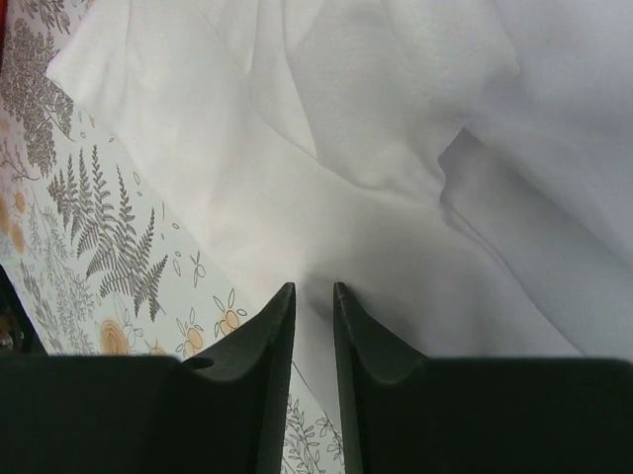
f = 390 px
From where this photo was taken, how far away is the white cloth at <396, 147>?
(A) 0.273 m
(B) 0.057 m
(C) 0.125 m
(D) 0.026 m
(C)
What's the distance to the surface at <603, 38> from the camera position?
(A) 0.152 m
(B) 0.096 m
(B)
Looking at this photo, what's the depth of the surface at <404, 89>?
(A) 0.117 m
(B) 0.065 m
(C) 0.382 m
(D) 0.212 m
(A)
